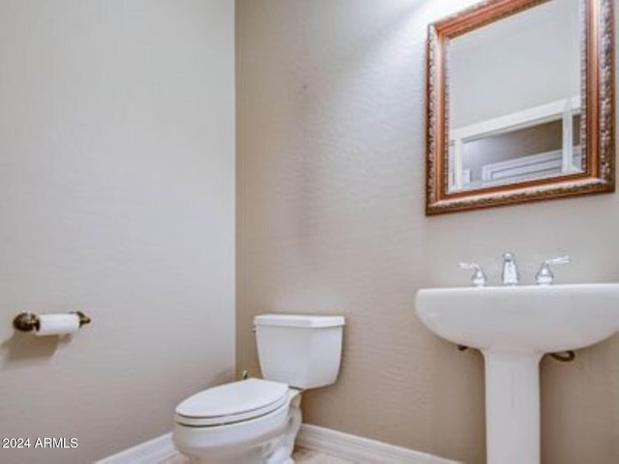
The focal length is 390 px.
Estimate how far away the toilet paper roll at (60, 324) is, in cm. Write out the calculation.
Endpoints: (39, 325), (80, 323)
Real size ≈ 14.2 cm
Size in pixels = √((80 − 39)² + (325 − 323)²) = 41 px
Depth = focal length × real size ÷ size in pixels = 390 × 14.2 ÷ 41 = 135.1 cm
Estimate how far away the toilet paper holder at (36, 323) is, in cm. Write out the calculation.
Endpoints: (12, 323), (91, 321)
Real size ≈ 26.8 cm
Size in pixels = √((91 − 12)² + (323 − 321)²) = 79 px
Depth = focal length × real size ÷ size in pixels = 390 × 26.8 ÷ 79 = 132.3 cm
